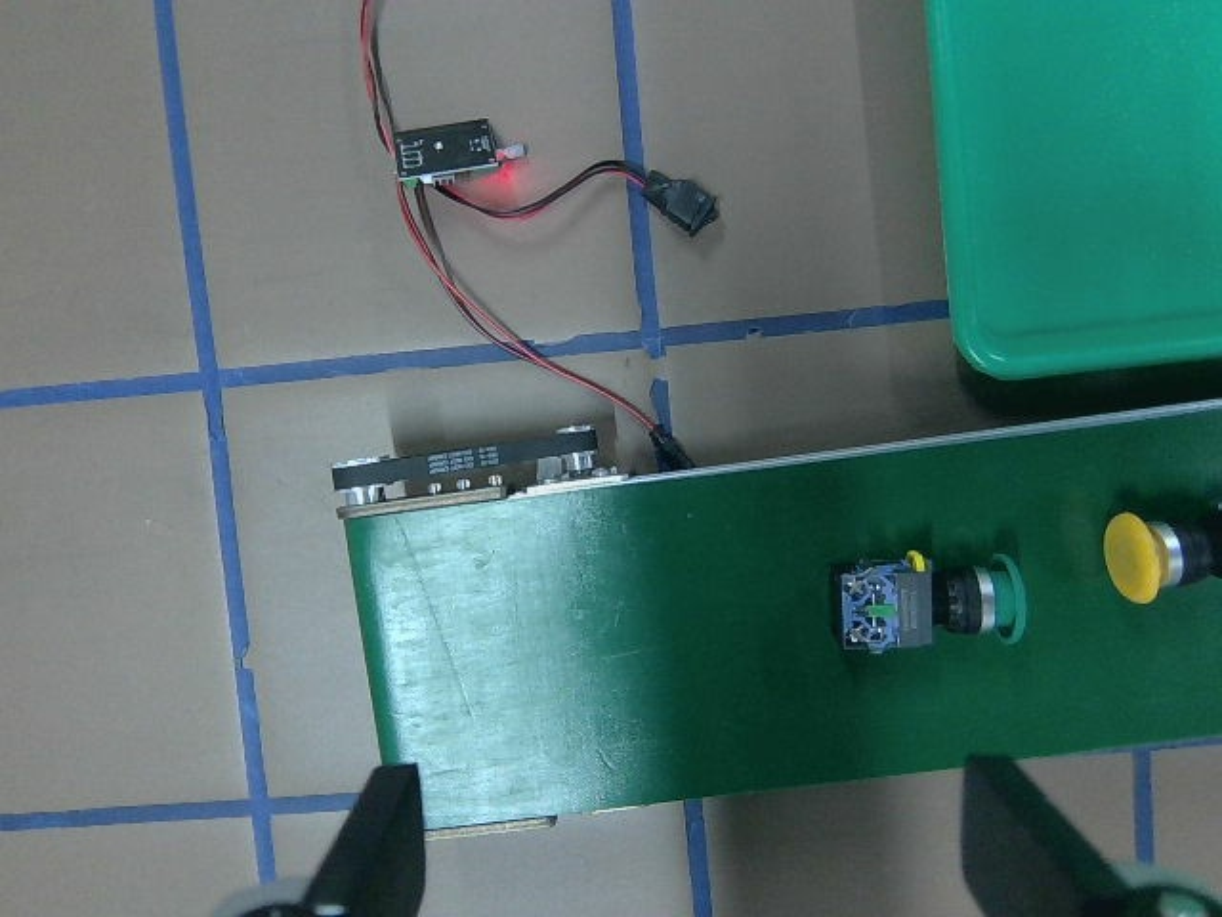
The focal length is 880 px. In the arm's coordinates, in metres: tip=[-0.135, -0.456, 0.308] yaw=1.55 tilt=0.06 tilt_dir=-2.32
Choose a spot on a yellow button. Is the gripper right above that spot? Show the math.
Yellow button: at (1135, 554)
Going straight down, the gripper lands at: (667, 553)
Error right in the picture ≈ 0.204 m
Error up in the picture ≈ -0.001 m
Picture right, in the arm's axes = (cos(yaw), sin(yaw)) = (cos(1.55), sin(1.55)) = (0.021, 1.000)
Picture up, in the arm's axes = (-sin(yaw), cos(yaw)) = (-1.000, 0.021)
Move = error right × picture right + error up × picture up = 0.204 × (0.021, 1.000) + (-0.001) × (-1.000, 0.021) = (0.005, 0.204) m
Goal = tip + move = (-0.135, -0.456) + (0.005, 0.204) = (-0.130, -0.252) m
Length of the move = √(0.005² + 0.204²) = 0.204 m
Lined up (within 0.02 m)? 0.204 ≥ 0.02, so no
